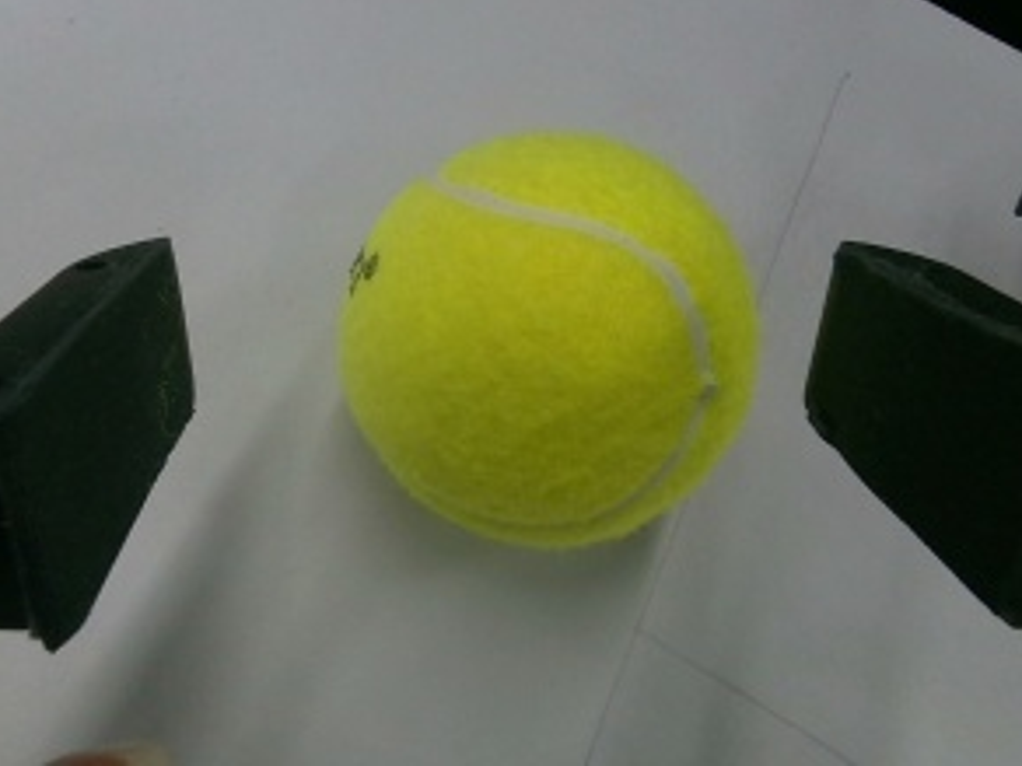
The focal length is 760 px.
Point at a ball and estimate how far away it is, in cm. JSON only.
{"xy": [551, 337], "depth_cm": 9.4}
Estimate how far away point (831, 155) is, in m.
0.219
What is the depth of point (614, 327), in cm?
9.5
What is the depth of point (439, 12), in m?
0.205
